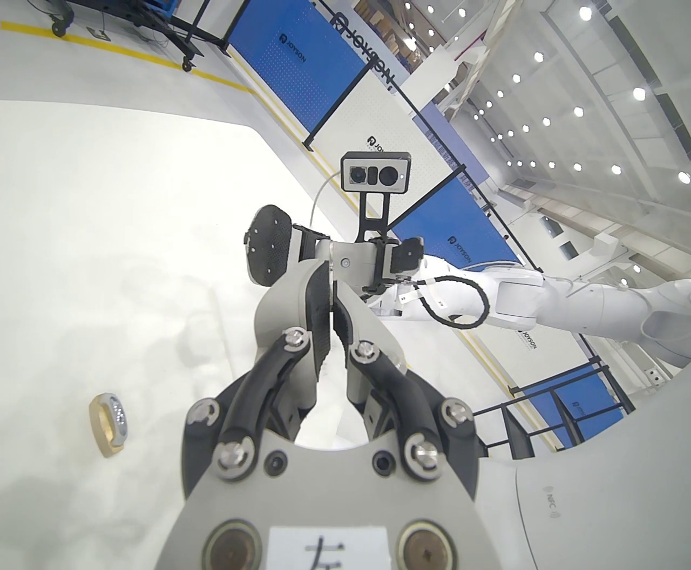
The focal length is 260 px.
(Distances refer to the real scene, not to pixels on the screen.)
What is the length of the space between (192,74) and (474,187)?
2880mm

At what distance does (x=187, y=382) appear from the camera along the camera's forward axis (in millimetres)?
265

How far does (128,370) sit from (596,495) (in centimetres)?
52.8

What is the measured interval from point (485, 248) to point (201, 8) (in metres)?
3.746

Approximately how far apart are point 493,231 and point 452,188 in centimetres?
65.9

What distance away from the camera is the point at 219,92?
2281 millimetres

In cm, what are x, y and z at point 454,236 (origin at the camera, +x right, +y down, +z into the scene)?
(137.4, -56.7, 294.8)

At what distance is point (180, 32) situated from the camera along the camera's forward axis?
2256mm

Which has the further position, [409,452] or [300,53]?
[300,53]

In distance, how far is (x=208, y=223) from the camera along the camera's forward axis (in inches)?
15.83

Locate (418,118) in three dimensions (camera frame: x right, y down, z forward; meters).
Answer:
(0.870, -1.757, 2.656)

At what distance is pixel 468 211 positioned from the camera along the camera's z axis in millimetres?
2802

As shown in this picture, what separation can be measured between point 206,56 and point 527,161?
6.415 m

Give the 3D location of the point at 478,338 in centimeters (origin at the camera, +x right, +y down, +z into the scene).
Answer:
(197.0, 72.6, 350.7)

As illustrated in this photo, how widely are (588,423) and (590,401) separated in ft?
1.627

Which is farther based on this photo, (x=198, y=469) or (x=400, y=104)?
(x=400, y=104)

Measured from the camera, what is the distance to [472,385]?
9.517 feet

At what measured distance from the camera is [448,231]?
116.53 inches

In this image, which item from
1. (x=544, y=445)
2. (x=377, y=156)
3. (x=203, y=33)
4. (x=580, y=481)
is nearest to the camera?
(x=377, y=156)

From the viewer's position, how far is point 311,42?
264.3 centimetres

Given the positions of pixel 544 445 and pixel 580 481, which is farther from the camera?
pixel 544 445

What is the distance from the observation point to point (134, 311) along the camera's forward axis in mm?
262

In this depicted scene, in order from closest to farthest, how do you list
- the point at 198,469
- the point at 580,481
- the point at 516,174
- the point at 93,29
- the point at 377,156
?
the point at 198,469
the point at 377,156
the point at 580,481
the point at 93,29
the point at 516,174
